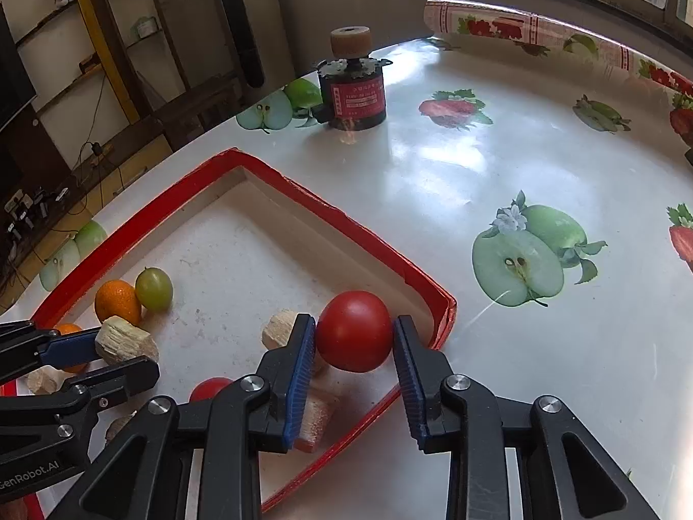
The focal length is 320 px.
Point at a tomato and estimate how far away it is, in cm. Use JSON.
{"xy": [353, 331], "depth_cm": 11.2}
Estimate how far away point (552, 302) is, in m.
0.148
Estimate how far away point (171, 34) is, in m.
1.297
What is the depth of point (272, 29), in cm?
148.3
